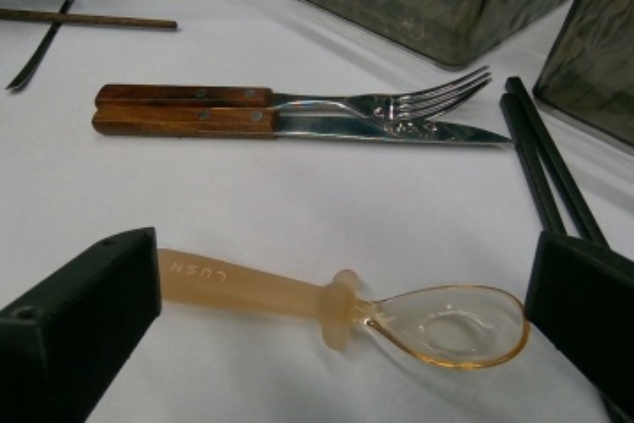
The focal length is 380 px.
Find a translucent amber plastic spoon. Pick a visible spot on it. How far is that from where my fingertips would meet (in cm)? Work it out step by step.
Where the fingertips would meet: pixel (332, 241), depth: about 11.2 cm
Translucent amber plastic spoon: pixel (457, 325), depth: about 12.4 cm
Ahead = object depth - fingertip depth = 12.4 - 11.2 = 1.2 cm
Right of the fingertips: about 4.1 cm
Down from the fingertips: about 2.8 cm
Total distance = sqrt(ahead^2 + right^2 + down^2) = sqrt(1.2^2 + 4.1^2 + 2.8^2) = 5.1 cm
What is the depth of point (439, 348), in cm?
12.0
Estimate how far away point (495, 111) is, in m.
0.183
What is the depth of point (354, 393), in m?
0.116
